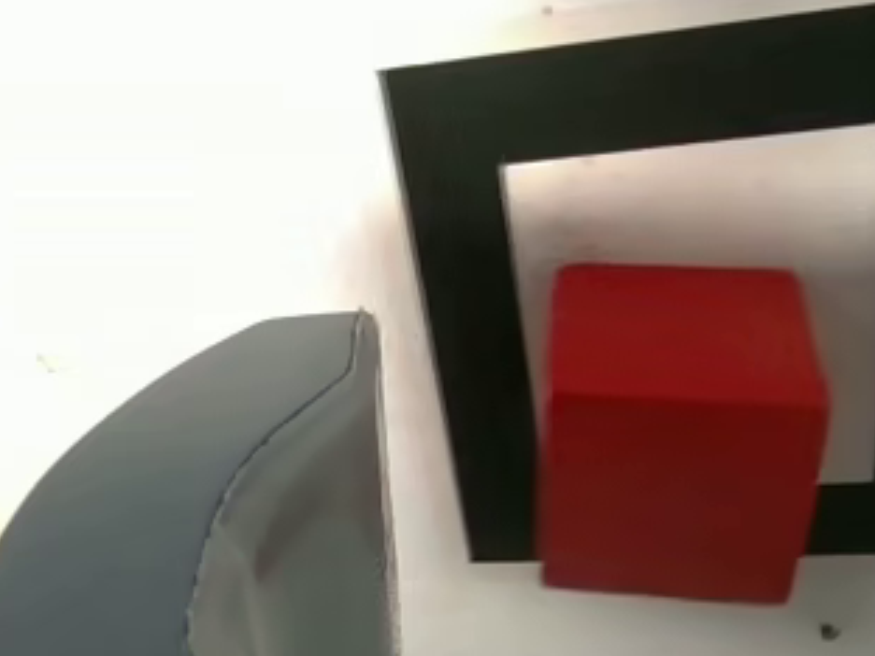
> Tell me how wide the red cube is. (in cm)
4.0 centimetres
